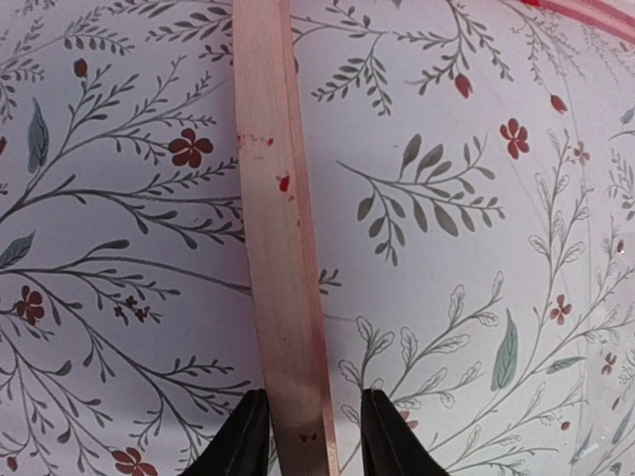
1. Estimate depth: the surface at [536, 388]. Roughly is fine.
about 12 centimetres
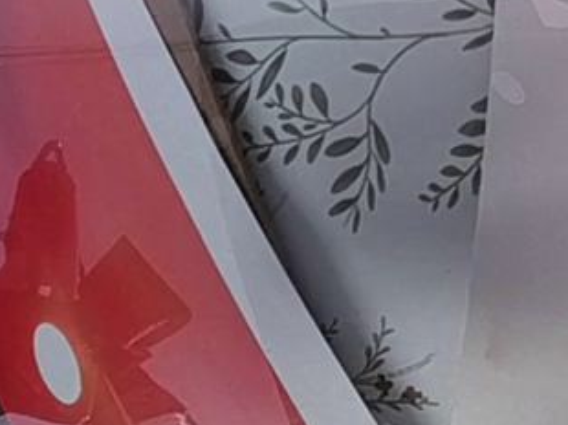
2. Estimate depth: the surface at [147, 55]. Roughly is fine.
about 15 centimetres
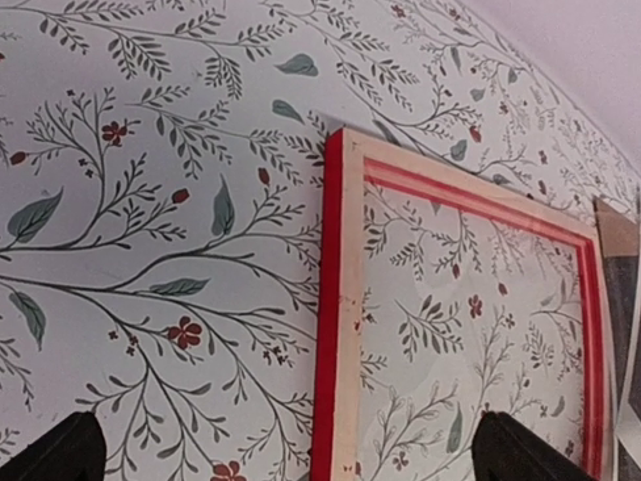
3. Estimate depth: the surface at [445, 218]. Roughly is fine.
about 32 centimetres
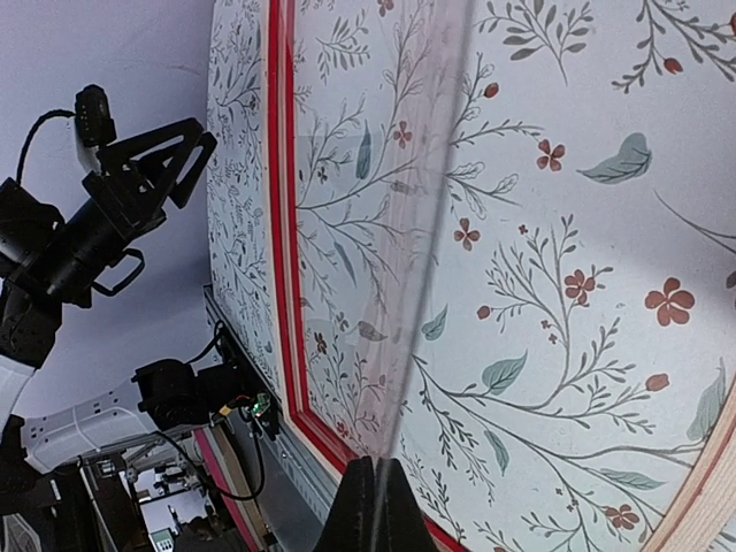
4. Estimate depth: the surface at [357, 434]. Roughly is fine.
about 29 centimetres
